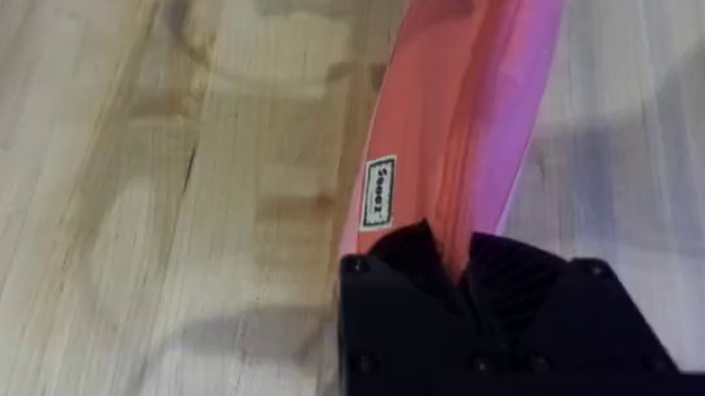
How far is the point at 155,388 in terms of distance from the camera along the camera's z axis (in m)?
0.243

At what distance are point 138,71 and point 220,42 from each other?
5.8 cm

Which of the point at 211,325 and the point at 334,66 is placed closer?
the point at 211,325

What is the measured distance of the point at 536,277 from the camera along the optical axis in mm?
142

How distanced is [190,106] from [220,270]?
11.0 cm

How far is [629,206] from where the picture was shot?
28.3 cm

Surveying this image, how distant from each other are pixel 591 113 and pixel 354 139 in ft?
0.485

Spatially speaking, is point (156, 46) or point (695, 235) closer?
point (695, 235)

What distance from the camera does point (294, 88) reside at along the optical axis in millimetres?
308

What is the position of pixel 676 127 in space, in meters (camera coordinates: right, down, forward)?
(0.197, -0.043, 0.301)

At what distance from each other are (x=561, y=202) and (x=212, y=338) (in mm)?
212

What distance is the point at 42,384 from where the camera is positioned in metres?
0.243

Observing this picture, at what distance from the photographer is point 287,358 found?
0.250 m

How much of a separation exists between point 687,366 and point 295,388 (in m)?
0.202

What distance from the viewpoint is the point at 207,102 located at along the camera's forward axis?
0.996 ft

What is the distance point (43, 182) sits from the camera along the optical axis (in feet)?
0.929

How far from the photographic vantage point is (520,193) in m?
0.285

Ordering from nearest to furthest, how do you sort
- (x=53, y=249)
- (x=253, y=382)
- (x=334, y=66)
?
(x=253, y=382)
(x=53, y=249)
(x=334, y=66)

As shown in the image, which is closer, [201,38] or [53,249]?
[53,249]

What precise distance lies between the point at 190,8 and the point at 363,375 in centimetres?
30.5

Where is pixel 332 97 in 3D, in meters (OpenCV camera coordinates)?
(-0.013, -0.064, 0.306)

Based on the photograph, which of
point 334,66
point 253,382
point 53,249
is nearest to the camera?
point 253,382

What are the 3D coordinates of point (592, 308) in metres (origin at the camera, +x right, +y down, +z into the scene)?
(0.061, 0.028, 0.124)
